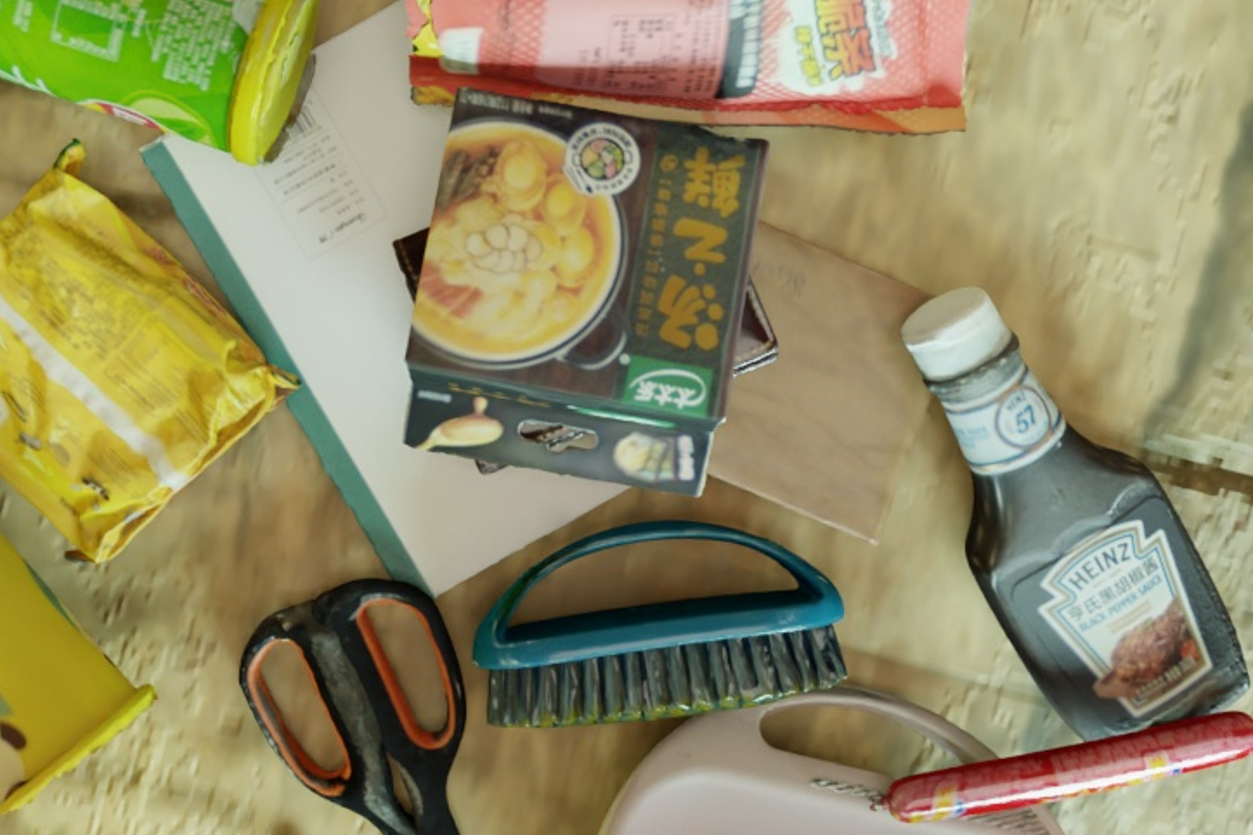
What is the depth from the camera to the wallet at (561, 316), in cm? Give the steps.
Edges: (610, 115), (554, 472)
Actual span parallel to the image plane ~ 13.6 cm
Span in pixels = sqrt((610 - 554)**2 + (472 - 115)**2) = 361 px
Focal length ~ 1590 px
Distance = focal length * actual span / span in pixels = 1590 * 13.6 / 361 = 59.9 cm
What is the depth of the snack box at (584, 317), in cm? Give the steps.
Edges: (615, 114), (555, 474)
Actual span parallel to the image plane ~ 13.0 cm
Span in pixels = sqrt((615 - 555)**2 + (474 - 114)**2) = 365 px
Distance = focal length * actual span / span in pixels = 1590 * 13.0 / 365 = 56.6 cm
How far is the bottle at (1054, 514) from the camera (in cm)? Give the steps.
Edges: (942, 293), (1174, 720)
Actual span parallel to the image plane ~ 18.7 cm
Span in pixels = sqrt((1174 - 942)**2 + (720 - 293)**2) = 486 px
Distance = focal length * actual span / span in pixels = 1590 * 18.7 / 486 = 61.2 cm
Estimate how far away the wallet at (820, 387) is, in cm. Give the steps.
Edges: (863, 264), (771, 500)
Actual span parallel to the image plane ~ 9.8 cm
Span in pixels = sqrt((863 - 771)**2 + (500 - 264)**2) = 253 px
Distance = focal length * actual span / span in pixels = 1590 * 9.8 / 253 = 61.6 cm
